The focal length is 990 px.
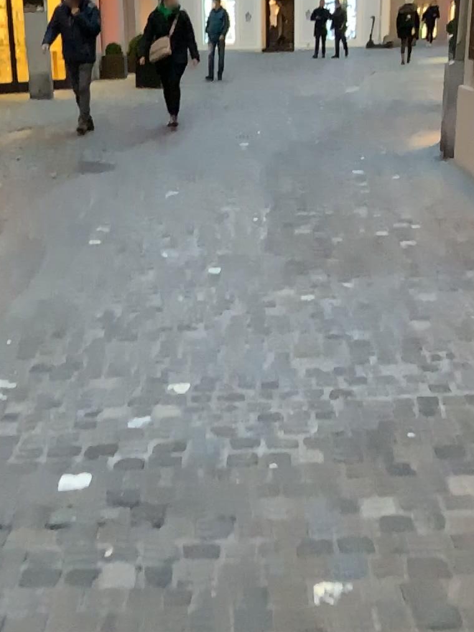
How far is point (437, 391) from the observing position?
3469 millimetres

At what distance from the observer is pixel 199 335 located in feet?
13.9

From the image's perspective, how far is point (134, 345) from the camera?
13.6ft

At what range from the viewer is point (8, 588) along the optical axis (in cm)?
235

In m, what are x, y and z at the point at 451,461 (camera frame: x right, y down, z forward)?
(0.63, 0.43, 2.92)

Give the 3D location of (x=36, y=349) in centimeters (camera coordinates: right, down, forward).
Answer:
(-84, 14, 413)

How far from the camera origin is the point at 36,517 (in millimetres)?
2712

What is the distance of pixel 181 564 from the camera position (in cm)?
243

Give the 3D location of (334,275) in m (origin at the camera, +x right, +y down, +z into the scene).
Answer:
(0.49, -0.20, 5.00)

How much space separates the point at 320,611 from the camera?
86.4 inches

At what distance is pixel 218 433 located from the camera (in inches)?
128

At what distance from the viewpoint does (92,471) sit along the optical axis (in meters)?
3.00
